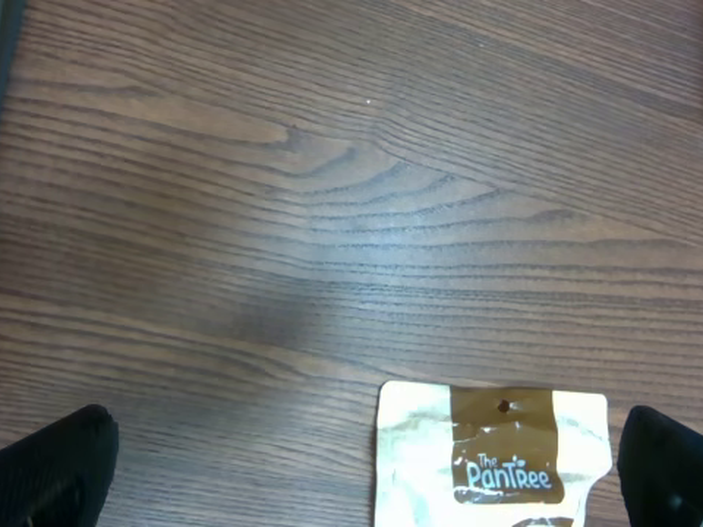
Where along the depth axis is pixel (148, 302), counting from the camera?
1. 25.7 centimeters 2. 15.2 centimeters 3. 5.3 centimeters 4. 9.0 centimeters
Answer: 1. 25.7 centimeters
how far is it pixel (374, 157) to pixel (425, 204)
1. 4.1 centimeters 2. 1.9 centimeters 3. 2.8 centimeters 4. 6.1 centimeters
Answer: 1. 4.1 centimeters
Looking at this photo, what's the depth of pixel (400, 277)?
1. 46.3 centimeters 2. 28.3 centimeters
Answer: 2. 28.3 centimeters
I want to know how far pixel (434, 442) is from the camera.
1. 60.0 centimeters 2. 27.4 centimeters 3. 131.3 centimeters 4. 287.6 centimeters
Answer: 2. 27.4 centimeters
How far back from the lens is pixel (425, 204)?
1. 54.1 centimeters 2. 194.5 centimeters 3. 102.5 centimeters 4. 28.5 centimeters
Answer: 4. 28.5 centimeters
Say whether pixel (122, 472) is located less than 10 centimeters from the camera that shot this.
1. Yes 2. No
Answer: 2. No
